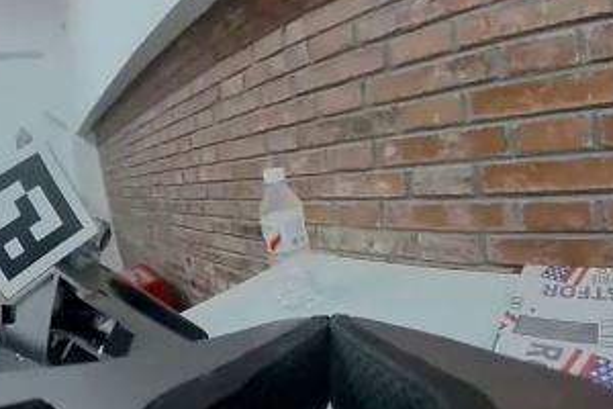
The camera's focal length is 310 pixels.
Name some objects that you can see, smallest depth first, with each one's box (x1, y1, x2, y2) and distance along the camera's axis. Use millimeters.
- clear plastic bottle: [260, 168, 321, 309]; 456 mm
- red object: [125, 264, 178, 311]; 1234 mm

